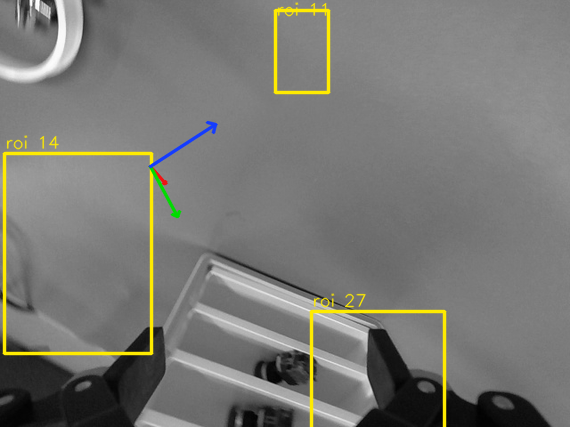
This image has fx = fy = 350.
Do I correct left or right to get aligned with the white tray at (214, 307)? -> Left.
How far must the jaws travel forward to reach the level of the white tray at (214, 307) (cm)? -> 29.9 cm.
